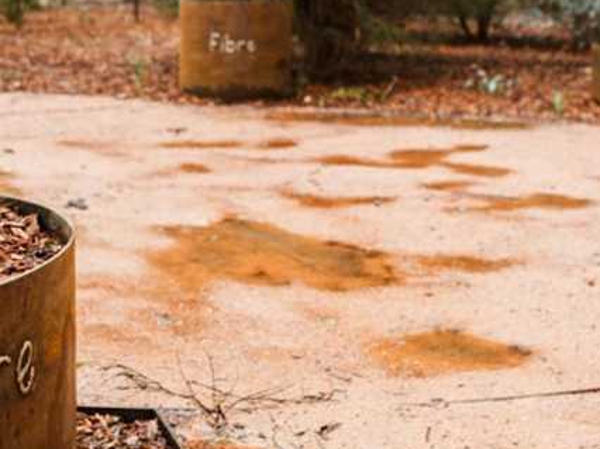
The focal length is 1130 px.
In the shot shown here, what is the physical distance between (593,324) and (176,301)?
1.31 meters

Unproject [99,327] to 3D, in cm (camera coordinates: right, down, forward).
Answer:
(-62, 32, 346)

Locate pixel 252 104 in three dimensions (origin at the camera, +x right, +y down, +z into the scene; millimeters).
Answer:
(-364, -929, 8761)

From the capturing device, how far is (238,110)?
27.7ft

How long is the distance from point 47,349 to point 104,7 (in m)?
18.5

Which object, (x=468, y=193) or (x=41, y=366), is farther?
(x=468, y=193)

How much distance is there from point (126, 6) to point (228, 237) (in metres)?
15.4

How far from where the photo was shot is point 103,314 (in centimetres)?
358

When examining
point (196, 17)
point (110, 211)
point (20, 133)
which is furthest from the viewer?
point (196, 17)

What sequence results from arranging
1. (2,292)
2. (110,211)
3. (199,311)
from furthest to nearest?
(110,211), (199,311), (2,292)

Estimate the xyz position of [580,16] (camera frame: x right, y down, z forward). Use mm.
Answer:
(2799, -2092, 11527)

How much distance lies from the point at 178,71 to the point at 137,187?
4.92m

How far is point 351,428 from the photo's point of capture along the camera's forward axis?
2818 mm

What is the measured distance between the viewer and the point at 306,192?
5519 mm

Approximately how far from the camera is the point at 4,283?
1.66 meters

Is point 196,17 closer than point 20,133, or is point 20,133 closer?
point 20,133

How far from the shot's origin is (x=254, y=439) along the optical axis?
2.74 metres

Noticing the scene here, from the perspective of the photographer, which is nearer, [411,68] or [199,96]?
[199,96]

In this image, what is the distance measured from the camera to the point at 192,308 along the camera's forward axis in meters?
3.68

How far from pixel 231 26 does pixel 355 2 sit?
1201 millimetres

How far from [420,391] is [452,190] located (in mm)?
2670

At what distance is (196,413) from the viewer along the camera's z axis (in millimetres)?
2865

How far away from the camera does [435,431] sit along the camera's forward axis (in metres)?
2.81
